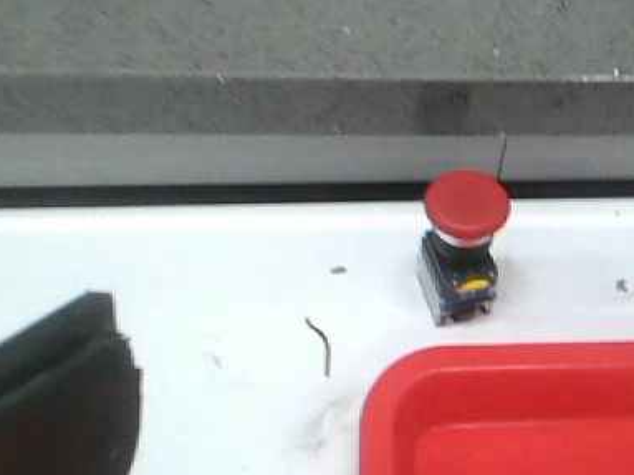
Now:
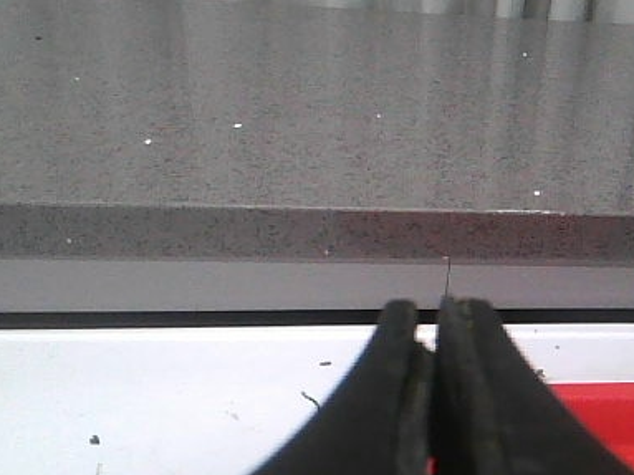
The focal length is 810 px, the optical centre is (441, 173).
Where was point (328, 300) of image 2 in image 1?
[342, 175]
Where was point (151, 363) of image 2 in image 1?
[112, 269]
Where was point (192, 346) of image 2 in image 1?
[166, 240]
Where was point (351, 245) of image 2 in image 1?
[370, 119]
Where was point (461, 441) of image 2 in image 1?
on the gripper
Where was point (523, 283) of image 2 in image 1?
[606, 156]
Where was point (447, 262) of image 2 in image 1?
[504, 134]
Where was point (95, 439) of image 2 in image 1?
hidden
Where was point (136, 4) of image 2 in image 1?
out of view
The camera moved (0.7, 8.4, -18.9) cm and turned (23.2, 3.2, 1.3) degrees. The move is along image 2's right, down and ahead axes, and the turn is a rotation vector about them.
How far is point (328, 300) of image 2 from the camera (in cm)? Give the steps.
In image 1: (342, 175)
Lens distortion: small
Without the rotation = (342, 175) rotated by (-23.2, -3.2, -1.3) degrees = (288, 527)
Shift in y = 527 - 300 = 227 px
Pixels from centre = 527 - 173 = 354 px
Depth = (focal length * move down - pixels from centre * move ahead) / shift = (810 * 8.4 - 354 * (-18.9)) / 227 = (6804 - (-6690.6)) / 227 = 13494.6 / 227 = 59.4 cm
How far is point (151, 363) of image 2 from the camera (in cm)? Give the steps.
In image 1: (112, 269)
Lens distortion: small
Without the rotation = (112, 269) rotated by (-23.2, -3.2, -1.3) degrees = (10, 658)
Shift in y = 658 - 363 = 295 px
Pixels from centre = 658 - 173 = 485 px
Depth = (focal length * move down - pixels from centre * move ahead) / shift = (810 * 8.4 - 485 * (-18.9)) / 295 = (6804 - (-9166.5)) / 295 = 15970.5 / 295 = 54.1 cm
